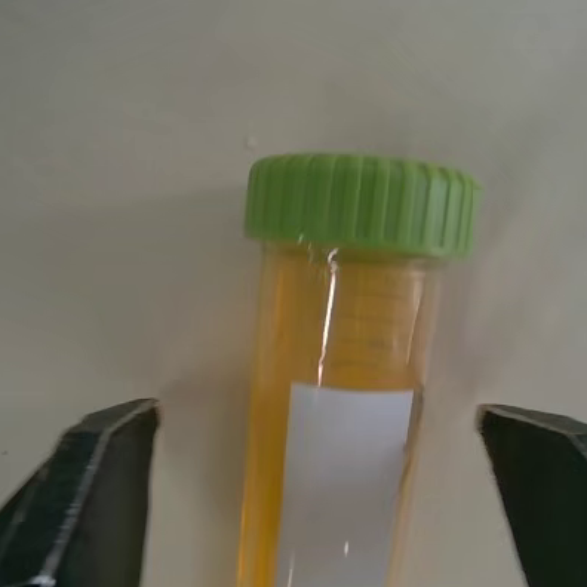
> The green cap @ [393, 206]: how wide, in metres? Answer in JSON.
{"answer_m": 0.013}
